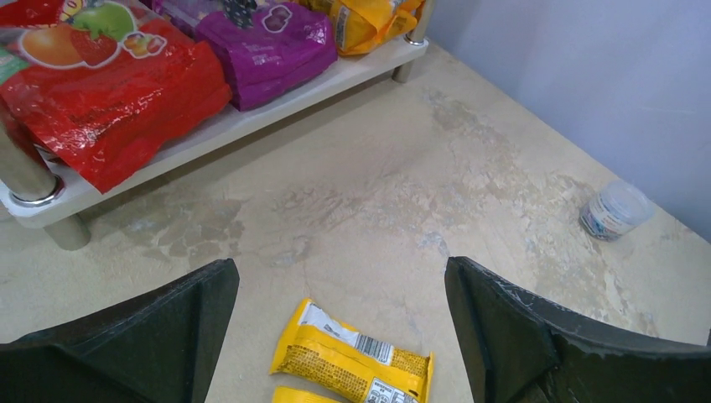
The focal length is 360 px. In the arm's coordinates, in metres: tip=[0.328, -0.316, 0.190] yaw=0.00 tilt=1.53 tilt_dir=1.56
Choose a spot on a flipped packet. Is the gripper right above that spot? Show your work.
Flipped packet: at (371, 371)
Spot straight below the gripper: (305, 371)
Error right in the picture ≈ 0.050 m
Error up in the picture ≈ 0.002 m
Picture right, in the arm's axes = (cos(yaw), sin(yaw)) = (cos(0.00), sin(0.00)) = (1.000, 0.000)
Picture up, in the arm's axes = (-sin(yaw), cos(yaw)) = (0.000, 1.000)
Move = error right × picture right + error up × picture up = 0.050 × (1.000, 0.000) + 0.002 × (0.000, 1.000) = (0.050, 0.002) m
Goal = tip + move = (0.328, -0.316) + (0.050, 0.002) = (0.378, -0.314) m
Length of the move = √(0.050² + 0.002²) = 0.050 m
Lined up (within 0.02 m)? 0.050 ≥ 0.02, so no
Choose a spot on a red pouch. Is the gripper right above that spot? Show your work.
Red pouch: at (111, 84)
Spot straight below the gripper: (305, 371)
Error right in the picture ≈ -0.156 m
Error up in the picture ≈ 0.141 m
Picture right, in the arm's axes = (cos(yaw), sin(yaw)) = (cos(0.00), sin(0.00)) = (1.000, 0.000)
Picture up, in the arm's axes = (-sin(yaw), cos(yaw)) = (0.000, 1.000)
Move = error right × picture right + error up × picture up = -0.156 × (1.000, 0.000) + 0.141 × (0.000, 1.000) = (-0.156, 0.141) m
Goal = tip + move = (0.328, -0.316) + (-0.156, 0.141) = (0.172, -0.175) m
Length of the move = √((-0.156)² + 0.141²) = 0.210 m
Lined up (within 0.02 m)? 0.210 ≥ 0.02, so no
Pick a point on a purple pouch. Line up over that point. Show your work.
Purple pouch: at (272, 54)
Spot straight below the gripper: (305, 371)
Error right in the picture ≈ -0.063 m
Error up in the picture ≈ 0.238 m
Picture right, in the arm's axes = (cos(yaw), sin(yaw)) = (cos(0.00), sin(0.00)) = (1.000, 0.000)
Picture up, in the arm's axes = (-sin(yaw), cos(yaw)) = (0.000, 1.000)
Move = error right × picture right + error up × picture up = -0.063 × (1.000, 0.000) + 0.238 × (0.000, 1.000) = (-0.063, 0.238) m
Goal = tip + move = (0.328, -0.316) + (-0.063, 0.238) = (0.265, -0.078) m
Length of the move = √((-0.063)² + 0.238²) = 0.246 m
Lined up before moving (within 0.02 m)? 0.246 ≥ 0.02, so no
